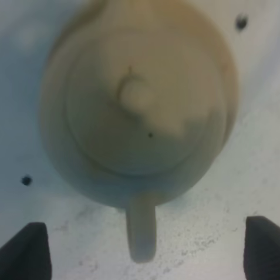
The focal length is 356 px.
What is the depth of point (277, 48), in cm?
20.4
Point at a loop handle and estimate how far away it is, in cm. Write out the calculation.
Position in the image: (142, 232)
Edges: (126, 231), (156, 229)
Apparent size = √((156 - 126)² + (231 - 229)²) = 30 px
Actual size ≈ 1.7 cm
Depth = focal length · actual size / apparent size = 356 · 1.7 / 30 = 20.2 cm
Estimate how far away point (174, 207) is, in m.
0.206
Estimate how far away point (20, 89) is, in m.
0.201
